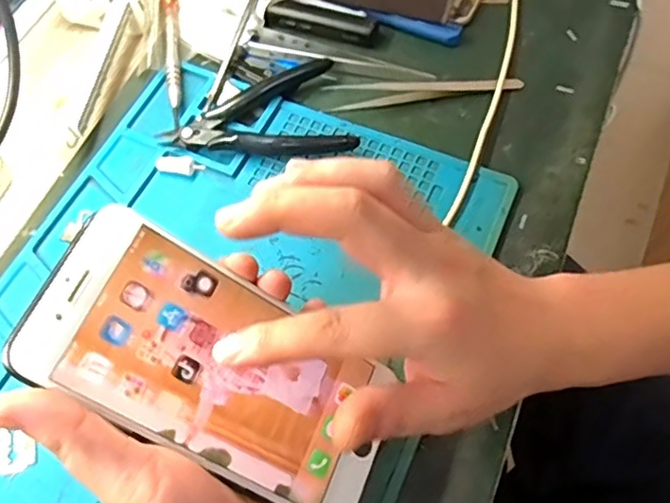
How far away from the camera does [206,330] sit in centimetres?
24.3

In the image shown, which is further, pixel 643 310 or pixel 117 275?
pixel 643 310

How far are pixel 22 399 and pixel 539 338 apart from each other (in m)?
0.204

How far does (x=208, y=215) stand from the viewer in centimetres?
35.8

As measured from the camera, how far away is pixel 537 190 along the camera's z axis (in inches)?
14.51

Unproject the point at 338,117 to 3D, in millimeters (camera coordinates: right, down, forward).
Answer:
(1, -86, 391)

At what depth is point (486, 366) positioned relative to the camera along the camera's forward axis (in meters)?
0.246

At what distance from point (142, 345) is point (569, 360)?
185mm

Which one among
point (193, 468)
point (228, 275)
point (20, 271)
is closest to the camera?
point (193, 468)

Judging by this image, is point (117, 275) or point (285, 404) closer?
point (117, 275)

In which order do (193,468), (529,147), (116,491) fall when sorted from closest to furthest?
(116,491) < (193,468) < (529,147)

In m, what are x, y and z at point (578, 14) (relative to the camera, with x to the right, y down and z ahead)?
(0.165, -0.161, 0.430)

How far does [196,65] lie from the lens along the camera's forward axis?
1.363ft

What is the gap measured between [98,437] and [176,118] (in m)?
0.237

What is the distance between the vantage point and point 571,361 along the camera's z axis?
275 mm

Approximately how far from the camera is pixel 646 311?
0.953 ft

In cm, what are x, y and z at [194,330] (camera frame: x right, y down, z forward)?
(-5.8, 3.2, 24.0)

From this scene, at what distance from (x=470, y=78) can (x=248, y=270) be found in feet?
0.753

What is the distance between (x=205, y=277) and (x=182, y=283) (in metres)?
0.010

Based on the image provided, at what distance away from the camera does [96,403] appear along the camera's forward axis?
0.215 m

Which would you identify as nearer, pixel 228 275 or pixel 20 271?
pixel 228 275

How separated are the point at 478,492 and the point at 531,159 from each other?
0.200 metres

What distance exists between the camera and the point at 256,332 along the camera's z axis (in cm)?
23.5
